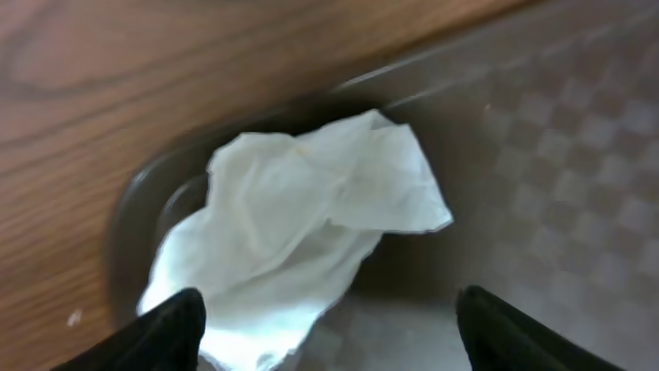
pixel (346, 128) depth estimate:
12.3 cm
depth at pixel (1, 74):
17.4 cm
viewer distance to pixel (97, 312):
14.9 cm
